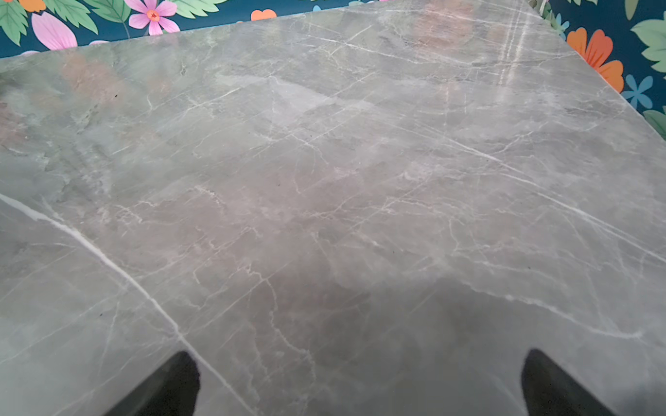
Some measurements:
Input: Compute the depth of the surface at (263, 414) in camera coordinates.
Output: 160 millimeters
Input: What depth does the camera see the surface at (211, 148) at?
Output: 261 millimeters
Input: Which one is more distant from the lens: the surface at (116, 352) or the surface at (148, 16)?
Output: the surface at (148, 16)
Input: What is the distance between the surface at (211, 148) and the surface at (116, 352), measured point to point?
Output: 140 millimeters
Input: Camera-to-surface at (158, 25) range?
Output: 387 millimeters
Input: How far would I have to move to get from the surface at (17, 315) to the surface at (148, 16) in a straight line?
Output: 324 millimeters
